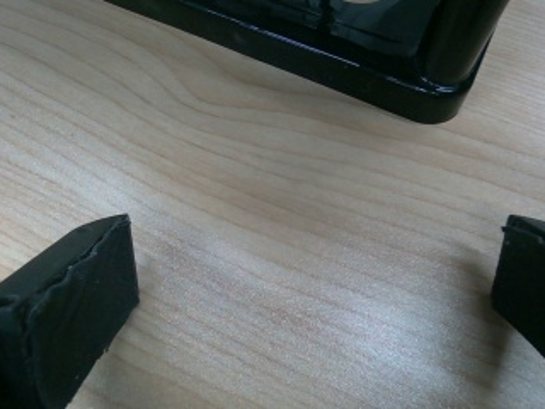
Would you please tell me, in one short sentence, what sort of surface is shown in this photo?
It is a light surface with a wood-grain pattern.
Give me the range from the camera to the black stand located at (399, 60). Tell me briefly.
About 11.5 centimetres.
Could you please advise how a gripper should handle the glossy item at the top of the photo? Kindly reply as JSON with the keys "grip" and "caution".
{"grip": "Close the jaws gently but firmly on an edge or raised part of the item.", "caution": "The shiny surface may be slippery or scratch easily, so please move slowly and avoid dragging it."}
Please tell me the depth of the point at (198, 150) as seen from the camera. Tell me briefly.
About 11.7 centimetres from the camera.
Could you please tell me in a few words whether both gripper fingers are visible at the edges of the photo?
Yes, both are visible.
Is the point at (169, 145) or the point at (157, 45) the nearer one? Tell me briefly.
The point at (169, 145).
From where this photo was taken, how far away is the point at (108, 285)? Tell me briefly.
I'd say 7.4 centimetres.
